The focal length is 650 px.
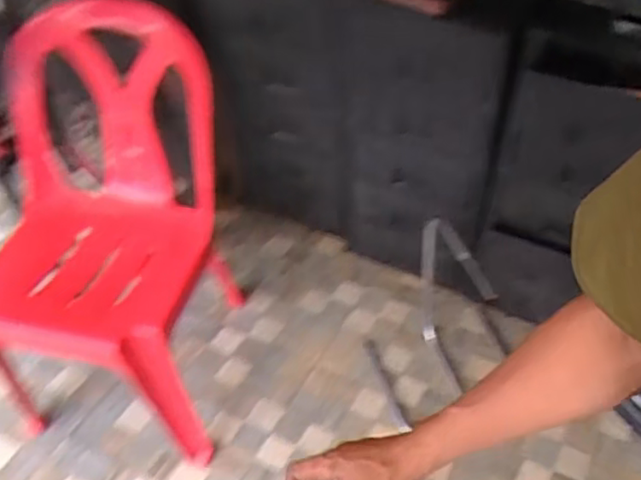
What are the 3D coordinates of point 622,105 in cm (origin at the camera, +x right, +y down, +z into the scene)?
(53.7, -24.0, 110.5)

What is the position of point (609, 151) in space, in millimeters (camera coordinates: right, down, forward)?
(556, -171, 1195)

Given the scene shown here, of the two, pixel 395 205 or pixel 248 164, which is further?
pixel 248 164

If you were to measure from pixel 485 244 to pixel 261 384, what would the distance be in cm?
62.4

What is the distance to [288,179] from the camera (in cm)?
178.4

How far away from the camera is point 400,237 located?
168.1 cm

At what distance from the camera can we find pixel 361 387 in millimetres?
1460

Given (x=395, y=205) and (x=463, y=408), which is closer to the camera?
(x=463, y=408)

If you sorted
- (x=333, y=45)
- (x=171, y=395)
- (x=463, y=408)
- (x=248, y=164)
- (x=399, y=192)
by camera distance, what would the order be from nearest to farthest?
(x=463, y=408) → (x=171, y=395) → (x=333, y=45) → (x=399, y=192) → (x=248, y=164)

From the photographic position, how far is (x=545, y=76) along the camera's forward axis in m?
1.113

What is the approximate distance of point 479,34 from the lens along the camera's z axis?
1.138 meters

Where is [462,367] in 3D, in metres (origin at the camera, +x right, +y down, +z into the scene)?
(0.349, 0.314, 1.559)

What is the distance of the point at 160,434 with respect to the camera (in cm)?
145.4

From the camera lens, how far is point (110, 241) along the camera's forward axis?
4.691ft

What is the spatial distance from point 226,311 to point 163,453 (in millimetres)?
398

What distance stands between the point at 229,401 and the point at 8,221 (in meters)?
0.939

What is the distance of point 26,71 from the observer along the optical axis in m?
1.319

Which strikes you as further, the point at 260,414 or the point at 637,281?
the point at 260,414

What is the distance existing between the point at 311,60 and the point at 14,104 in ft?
1.954

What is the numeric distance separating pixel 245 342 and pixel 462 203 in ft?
2.133

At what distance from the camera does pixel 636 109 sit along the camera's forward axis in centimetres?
110.3

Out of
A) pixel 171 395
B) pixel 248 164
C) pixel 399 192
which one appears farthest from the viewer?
pixel 248 164

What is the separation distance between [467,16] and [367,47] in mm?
211
